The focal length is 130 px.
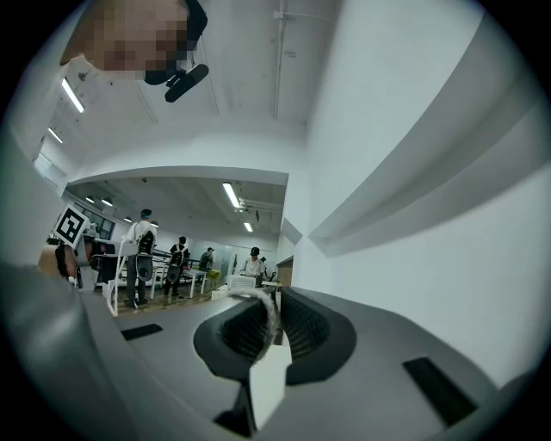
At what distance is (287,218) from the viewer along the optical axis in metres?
0.996

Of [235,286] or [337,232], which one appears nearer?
[337,232]

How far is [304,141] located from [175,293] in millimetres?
5204

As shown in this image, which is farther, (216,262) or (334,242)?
(216,262)

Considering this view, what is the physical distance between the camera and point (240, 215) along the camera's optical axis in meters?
4.685

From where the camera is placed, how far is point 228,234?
248.07 inches

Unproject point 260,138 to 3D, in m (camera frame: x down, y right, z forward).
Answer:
(-1.058, -0.227, 1.455)

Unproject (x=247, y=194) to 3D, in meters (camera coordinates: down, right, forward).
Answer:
(-0.891, -0.990, 4.018)

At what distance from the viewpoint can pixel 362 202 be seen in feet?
1.459

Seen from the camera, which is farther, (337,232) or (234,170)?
(234,170)

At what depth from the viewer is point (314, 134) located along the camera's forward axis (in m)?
1.071

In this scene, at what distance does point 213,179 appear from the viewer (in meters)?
3.638

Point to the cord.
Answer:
[270, 314]

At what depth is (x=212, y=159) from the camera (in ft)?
4.259

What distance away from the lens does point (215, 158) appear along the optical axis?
130.4 cm

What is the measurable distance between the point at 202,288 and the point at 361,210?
5.165 meters

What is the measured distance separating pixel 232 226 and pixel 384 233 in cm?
668.3

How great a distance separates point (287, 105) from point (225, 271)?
22.264 feet
